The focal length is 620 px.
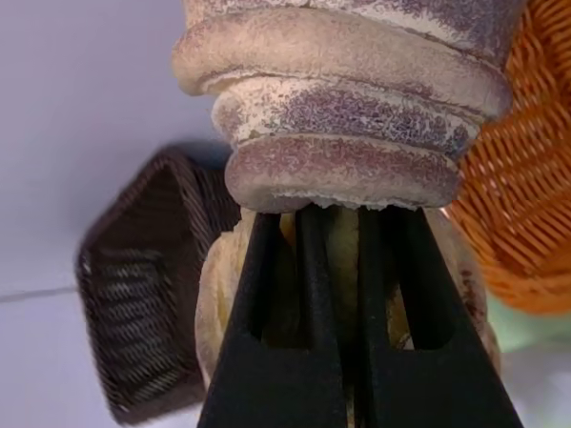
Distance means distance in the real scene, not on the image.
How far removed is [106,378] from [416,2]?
0.650 meters

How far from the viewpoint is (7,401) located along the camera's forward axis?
0.815 meters

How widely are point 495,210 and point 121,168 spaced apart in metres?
0.334

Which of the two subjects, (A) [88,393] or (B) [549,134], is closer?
(B) [549,134]

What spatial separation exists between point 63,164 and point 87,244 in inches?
7.39

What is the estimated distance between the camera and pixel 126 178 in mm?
546

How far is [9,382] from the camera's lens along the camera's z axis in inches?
32.48

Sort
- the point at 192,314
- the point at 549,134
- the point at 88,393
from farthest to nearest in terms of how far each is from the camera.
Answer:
1. the point at 88,393
2. the point at 192,314
3. the point at 549,134

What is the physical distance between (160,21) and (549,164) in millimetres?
219

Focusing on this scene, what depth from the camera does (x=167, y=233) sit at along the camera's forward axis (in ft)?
2.182

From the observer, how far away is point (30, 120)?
0.411m

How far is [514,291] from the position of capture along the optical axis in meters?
0.276

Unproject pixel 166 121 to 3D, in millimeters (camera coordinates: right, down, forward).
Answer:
(-89, -69, 459)

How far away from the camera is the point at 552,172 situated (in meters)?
0.306

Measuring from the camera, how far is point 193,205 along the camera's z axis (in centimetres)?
46.1

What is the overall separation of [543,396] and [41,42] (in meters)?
0.306

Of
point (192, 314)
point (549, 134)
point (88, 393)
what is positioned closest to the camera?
point (549, 134)

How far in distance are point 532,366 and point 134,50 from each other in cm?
27.1

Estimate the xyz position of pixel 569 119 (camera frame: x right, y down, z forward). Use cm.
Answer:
(14.4, -4.8, 31.4)

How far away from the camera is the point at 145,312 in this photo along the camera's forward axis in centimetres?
70.1

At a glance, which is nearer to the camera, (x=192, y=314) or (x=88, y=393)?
(x=192, y=314)

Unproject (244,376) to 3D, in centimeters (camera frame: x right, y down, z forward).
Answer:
(-0.5, 1.8, 7.1)
